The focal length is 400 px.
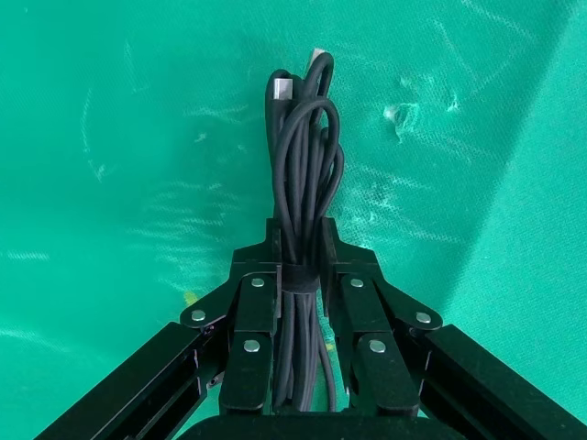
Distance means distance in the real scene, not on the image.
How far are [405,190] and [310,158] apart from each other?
5.5 centimetres

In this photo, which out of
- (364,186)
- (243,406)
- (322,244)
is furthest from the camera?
(364,186)

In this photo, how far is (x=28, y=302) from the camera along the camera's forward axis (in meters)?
0.191

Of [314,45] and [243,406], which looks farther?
[314,45]

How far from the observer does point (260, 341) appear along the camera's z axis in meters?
0.095

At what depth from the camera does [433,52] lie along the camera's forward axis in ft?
0.576

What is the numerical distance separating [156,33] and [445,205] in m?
0.150

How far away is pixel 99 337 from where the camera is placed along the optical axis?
0.195m

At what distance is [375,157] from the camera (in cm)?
18.3

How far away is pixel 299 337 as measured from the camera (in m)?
0.162

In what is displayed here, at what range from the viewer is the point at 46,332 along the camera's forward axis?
19.4 cm

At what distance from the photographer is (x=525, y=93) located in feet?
0.589

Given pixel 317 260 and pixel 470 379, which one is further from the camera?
pixel 317 260

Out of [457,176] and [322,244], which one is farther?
[457,176]

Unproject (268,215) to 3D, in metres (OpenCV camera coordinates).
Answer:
(-0.012, -0.002, 0.186)

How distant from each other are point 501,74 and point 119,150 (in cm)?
17.3

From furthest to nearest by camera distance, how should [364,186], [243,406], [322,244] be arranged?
[364,186] > [322,244] > [243,406]

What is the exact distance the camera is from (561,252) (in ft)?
0.634

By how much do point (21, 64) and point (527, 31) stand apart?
0.221 metres

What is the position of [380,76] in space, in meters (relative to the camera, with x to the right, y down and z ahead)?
(0.038, -0.063, 0.177)

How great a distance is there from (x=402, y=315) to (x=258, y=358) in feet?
0.139

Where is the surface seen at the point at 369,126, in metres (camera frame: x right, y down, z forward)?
(0.034, -0.042, 0.180)

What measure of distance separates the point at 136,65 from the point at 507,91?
164 millimetres
